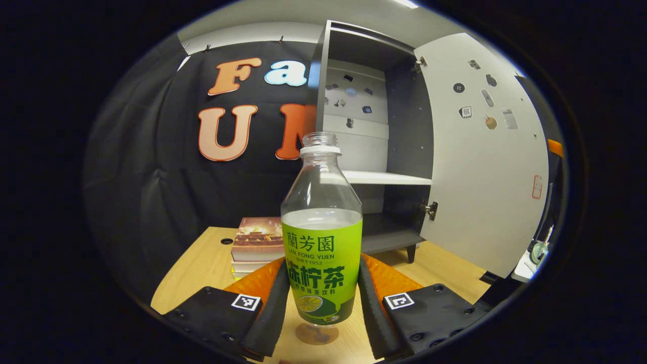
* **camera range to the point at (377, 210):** 67 cm.
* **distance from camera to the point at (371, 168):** 66 cm.
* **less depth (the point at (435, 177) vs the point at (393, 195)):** The point at (435, 177).
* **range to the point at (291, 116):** 71 cm.
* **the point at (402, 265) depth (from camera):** 44 cm.
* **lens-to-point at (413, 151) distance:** 50 cm.
